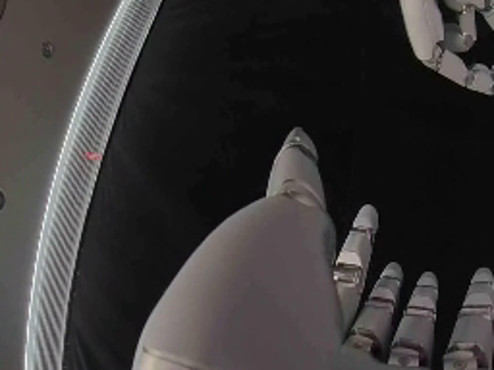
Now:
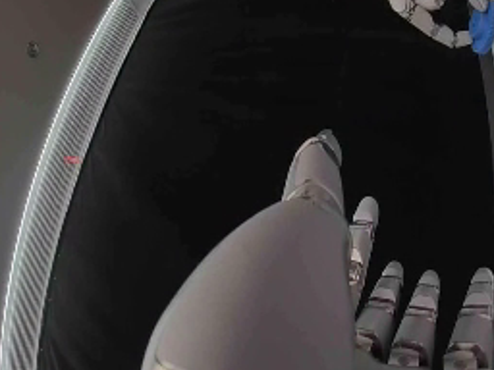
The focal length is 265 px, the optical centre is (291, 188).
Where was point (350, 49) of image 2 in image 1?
[369, 26]
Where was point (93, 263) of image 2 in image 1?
[116, 256]
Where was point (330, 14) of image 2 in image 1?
out of view
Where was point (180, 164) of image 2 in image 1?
[201, 152]
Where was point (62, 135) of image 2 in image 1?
[81, 132]
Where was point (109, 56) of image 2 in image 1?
[123, 51]
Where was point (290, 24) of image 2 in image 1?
[307, 5]
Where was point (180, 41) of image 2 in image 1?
[195, 30]
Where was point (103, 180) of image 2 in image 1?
[123, 173]
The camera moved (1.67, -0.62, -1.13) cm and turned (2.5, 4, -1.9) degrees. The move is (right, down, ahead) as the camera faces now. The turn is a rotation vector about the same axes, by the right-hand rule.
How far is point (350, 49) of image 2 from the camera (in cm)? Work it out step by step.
Same point in image 1: (369, 26)
Lens distortion: too large to triangulate
Depth by eye ≈ 81.4 cm
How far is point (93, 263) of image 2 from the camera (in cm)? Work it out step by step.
Same point in image 1: (116, 256)
Lens distortion: too large to triangulate
Depth by eye ≈ 96.6 cm
